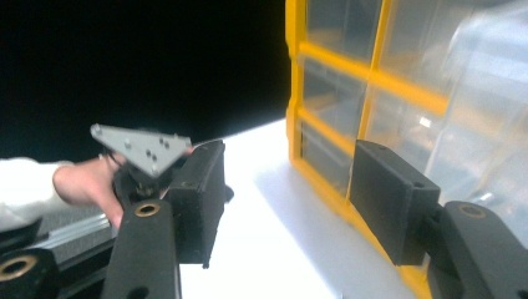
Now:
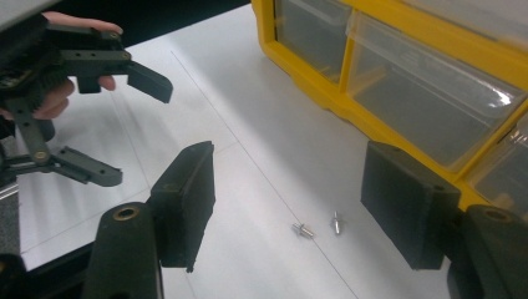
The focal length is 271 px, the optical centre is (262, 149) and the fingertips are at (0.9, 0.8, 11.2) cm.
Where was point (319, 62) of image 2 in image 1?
[332, 178]
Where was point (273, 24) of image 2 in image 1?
[300, 146]
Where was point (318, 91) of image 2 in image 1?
[330, 200]
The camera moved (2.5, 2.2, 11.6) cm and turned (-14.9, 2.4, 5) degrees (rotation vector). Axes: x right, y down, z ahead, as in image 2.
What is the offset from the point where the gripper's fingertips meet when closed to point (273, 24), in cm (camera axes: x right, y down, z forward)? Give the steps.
Match in image 1: (300, 146)
Lens distortion: small
Without the rotation = (300, 146) rotated by (14.9, -2.4, -5) degrees = (286, 71)
Disparity in y = 71 - 24 = 47 px
Pixels from centre = 71 - 149 = -78 px
Depth = (focal length × move down - pixels from centre × move ahead) / disparity = (271 × 2.2 - (-78) × 11.6) / 47 = (596.2 - (-904.8)) / 47 = 1501 / 47 = 31.9 cm
Right of the camera ≈ 1.3 cm
Down from the camera ≈ -14.9 cm
Offset = (right, down, depth) - fingertips = (1.3, -14.9, 31.9) - (0.9, 0.8, 11.2) = (0.4, -15.7, 20.7) cm
Between the fingers? no
